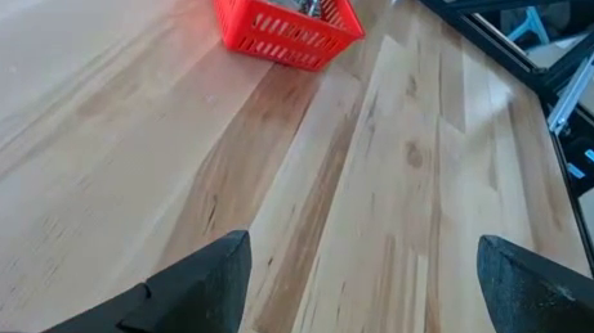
> For the point at (161, 172) and the point at (379, 126), whose distance to the camera is larger?
point at (379, 126)
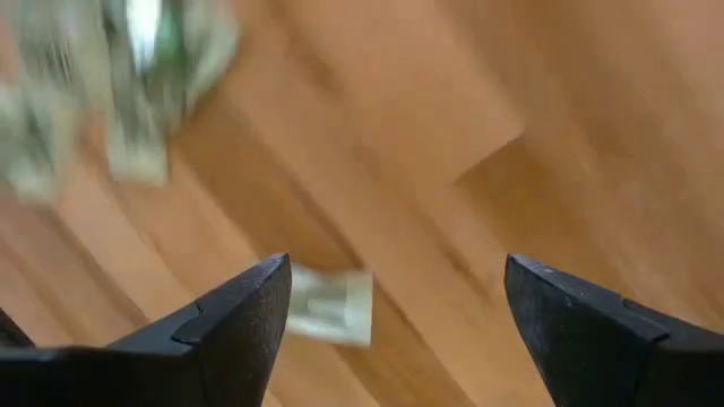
> For the point at (471, 366) and the point at (666, 213), whose distance to the camera is larger?
point at (471, 366)
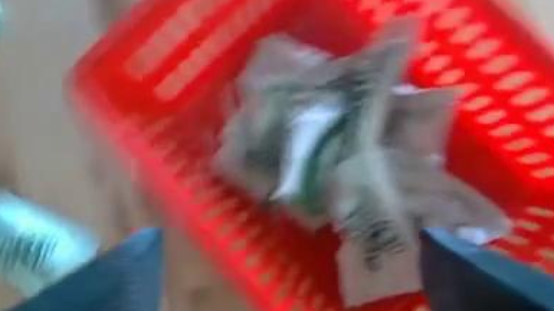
> For the point at (199, 74) and the point at (72, 300), whose distance to the camera is larger?
point at (199, 74)
